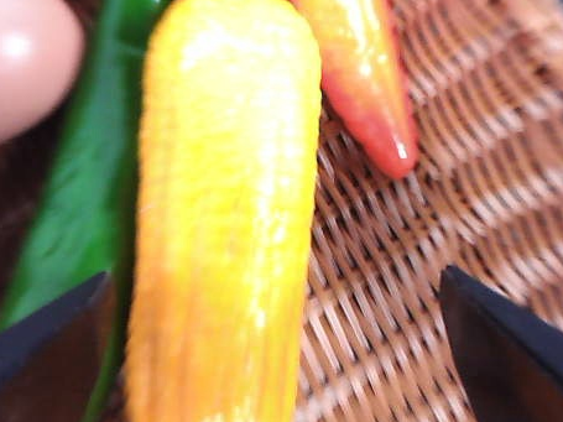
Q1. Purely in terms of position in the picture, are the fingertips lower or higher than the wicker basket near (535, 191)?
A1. Lower.

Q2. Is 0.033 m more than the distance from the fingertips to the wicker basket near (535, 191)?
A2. No.

